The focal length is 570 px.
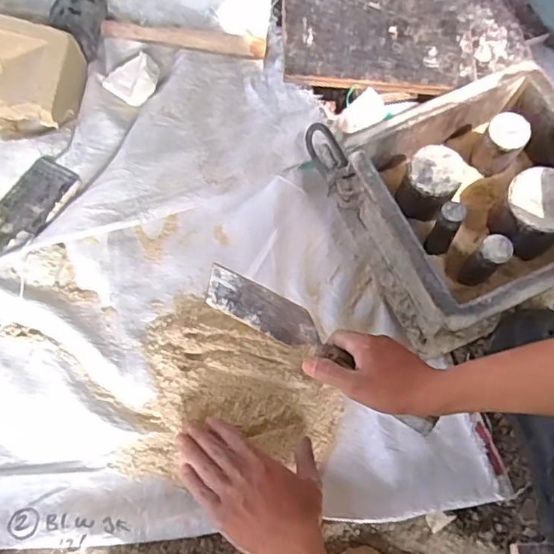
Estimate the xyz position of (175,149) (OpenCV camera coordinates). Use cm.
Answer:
(-12.9, -16.0, 73.0)

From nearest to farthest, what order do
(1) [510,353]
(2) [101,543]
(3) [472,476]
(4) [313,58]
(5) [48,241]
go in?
(1) [510,353], (2) [101,543], (3) [472,476], (5) [48,241], (4) [313,58]

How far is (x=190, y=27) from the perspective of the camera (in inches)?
31.42

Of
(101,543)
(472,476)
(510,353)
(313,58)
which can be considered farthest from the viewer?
(313,58)

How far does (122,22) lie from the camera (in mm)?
781

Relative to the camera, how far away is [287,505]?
48.2cm

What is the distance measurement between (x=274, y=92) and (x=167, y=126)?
150mm

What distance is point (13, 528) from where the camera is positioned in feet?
1.728

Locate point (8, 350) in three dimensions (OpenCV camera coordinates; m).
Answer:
(-0.302, 0.083, 0.626)

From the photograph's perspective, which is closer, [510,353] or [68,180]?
[510,353]

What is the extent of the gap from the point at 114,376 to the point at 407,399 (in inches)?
12.43

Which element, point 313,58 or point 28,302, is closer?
point 28,302

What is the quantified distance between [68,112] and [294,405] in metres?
0.474

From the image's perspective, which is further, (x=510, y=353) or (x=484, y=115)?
(x=484, y=115)

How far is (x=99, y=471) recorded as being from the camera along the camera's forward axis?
22.71 inches

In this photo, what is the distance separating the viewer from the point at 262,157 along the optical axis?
28.86 inches

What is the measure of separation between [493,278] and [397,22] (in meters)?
0.364

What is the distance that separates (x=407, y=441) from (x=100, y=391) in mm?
341

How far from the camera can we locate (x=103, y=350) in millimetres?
625

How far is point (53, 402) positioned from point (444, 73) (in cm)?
61.8

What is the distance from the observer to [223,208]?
0.717 metres

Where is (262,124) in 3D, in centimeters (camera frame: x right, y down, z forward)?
(-1.9, -19.4, 74.7)

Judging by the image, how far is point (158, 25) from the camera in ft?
2.646
